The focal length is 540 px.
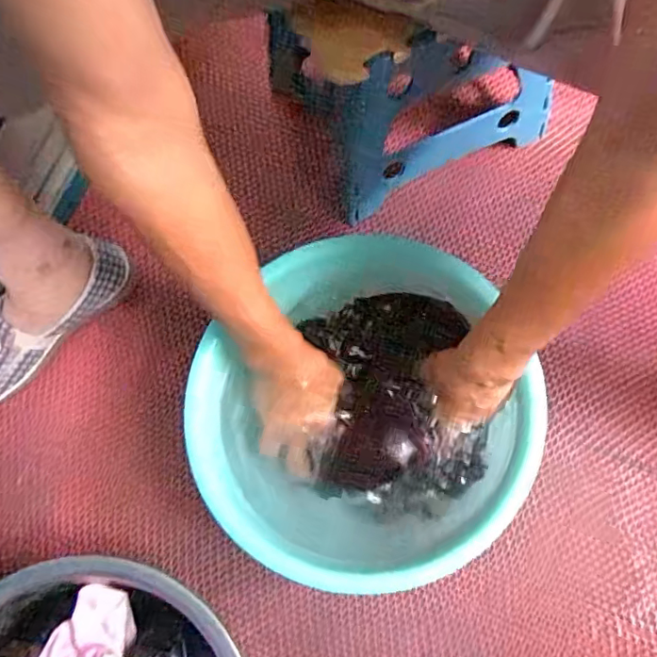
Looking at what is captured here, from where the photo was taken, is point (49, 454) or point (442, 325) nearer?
point (442, 325)

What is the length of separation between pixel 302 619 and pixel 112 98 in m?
0.50

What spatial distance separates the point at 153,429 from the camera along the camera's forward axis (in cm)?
65.1

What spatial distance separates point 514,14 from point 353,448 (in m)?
0.36

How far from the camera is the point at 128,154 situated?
1.086 feet

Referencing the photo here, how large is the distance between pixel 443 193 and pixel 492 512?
16.78 inches

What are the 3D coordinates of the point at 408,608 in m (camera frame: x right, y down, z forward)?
(0.087, 0.303, 0.543)

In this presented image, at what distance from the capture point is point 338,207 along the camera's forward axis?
663mm

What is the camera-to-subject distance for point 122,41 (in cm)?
29.5

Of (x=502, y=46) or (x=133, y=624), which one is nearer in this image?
(x=502, y=46)

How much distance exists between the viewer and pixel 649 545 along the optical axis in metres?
0.54

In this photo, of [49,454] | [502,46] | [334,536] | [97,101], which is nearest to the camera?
[97,101]

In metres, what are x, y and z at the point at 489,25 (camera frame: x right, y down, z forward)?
(0.113, -0.207, 0.393)

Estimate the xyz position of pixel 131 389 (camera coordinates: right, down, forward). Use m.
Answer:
(-0.234, 0.077, 0.660)

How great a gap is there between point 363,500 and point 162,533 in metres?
0.26

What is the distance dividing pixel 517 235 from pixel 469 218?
64mm

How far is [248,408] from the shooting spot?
536 mm

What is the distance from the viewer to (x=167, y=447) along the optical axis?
64.5 centimetres

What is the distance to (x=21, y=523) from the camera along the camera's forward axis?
619 millimetres

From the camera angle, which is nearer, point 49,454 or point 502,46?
point 502,46

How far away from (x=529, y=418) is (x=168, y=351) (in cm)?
42.6

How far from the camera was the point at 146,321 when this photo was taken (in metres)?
0.67

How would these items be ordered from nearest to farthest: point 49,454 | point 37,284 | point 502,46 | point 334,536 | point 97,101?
point 97,101
point 502,46
point 334,536
point 37,284
point 49,454
